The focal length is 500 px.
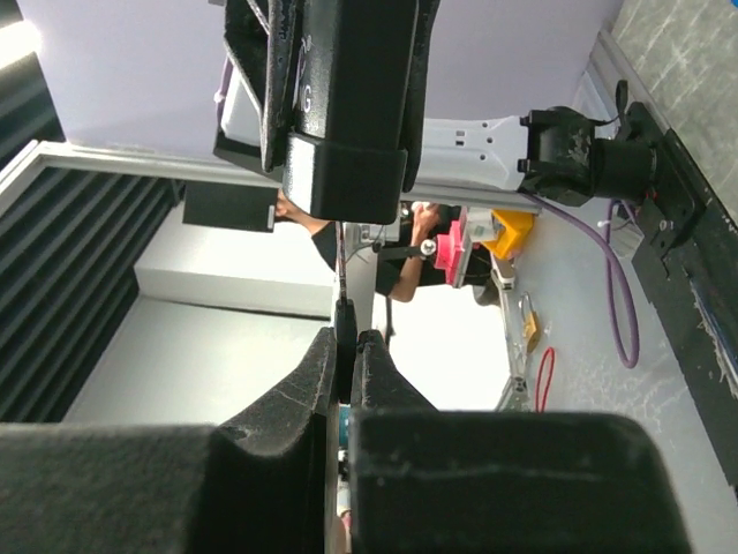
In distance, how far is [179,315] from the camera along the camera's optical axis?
374.6cm

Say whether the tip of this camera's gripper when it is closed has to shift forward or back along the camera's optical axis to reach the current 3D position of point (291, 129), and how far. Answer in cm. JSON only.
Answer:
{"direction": "back", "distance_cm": 2.2}

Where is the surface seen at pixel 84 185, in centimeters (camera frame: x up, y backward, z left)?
(56.5, -308.0, 175.0)

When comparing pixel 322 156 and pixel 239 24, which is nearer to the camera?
pixel 322 156

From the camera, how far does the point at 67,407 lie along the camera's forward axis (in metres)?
3.133

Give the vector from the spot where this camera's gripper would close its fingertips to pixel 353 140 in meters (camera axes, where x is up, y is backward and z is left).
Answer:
(0.046, 0.045, 0.000)

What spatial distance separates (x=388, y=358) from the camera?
0.368 ft

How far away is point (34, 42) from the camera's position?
780 millimetres

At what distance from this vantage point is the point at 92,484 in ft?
0.102

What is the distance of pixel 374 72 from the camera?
0.103 m

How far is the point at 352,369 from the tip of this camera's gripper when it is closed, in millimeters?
44

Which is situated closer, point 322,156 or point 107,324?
point 322,156

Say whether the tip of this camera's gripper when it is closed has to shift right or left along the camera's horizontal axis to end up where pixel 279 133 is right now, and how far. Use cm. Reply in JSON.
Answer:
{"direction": "left", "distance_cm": 1.9}

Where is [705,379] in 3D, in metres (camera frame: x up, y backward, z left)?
(-0.085, -0.410, -0.280)

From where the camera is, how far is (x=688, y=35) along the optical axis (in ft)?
1.612

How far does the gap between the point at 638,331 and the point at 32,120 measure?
302.9cm

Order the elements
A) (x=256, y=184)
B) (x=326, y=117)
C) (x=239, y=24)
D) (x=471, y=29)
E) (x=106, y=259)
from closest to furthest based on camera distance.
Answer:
1. (x=326, y=117)
2. (x=239, y=24)
3. (x=471, y=29)
4. (x=256, y=184)
5. (x=106, y=259)

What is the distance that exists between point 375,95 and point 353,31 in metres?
0.013

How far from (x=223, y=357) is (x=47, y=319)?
107.7 cm

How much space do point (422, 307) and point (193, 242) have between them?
6.090 ft

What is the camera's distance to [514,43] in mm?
727

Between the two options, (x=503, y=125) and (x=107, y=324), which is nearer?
(x=503, y=125)

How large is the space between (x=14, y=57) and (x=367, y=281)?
2190 millimetres

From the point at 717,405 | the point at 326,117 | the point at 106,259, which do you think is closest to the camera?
the point at 326,117

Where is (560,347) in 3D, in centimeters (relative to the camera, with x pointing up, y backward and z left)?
(-10.5, -73.4, -28.4)

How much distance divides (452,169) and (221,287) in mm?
3382

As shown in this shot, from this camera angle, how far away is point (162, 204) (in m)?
4.104
